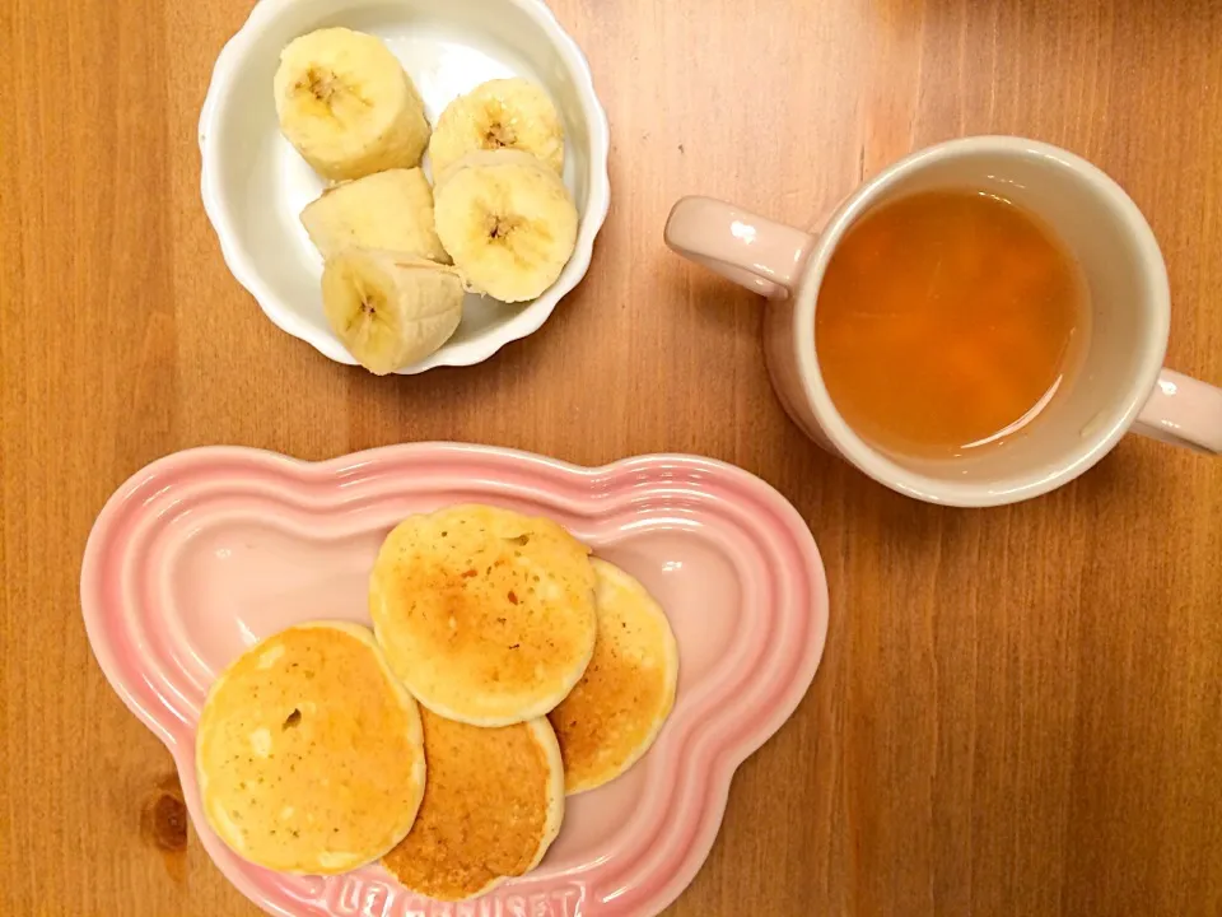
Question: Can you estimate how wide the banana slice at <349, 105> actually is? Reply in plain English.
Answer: About 31 millimetres.

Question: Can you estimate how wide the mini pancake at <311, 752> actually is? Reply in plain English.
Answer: About 54 millimetres.

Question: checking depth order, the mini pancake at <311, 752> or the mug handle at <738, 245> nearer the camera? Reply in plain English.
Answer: The mug handle is nearer.

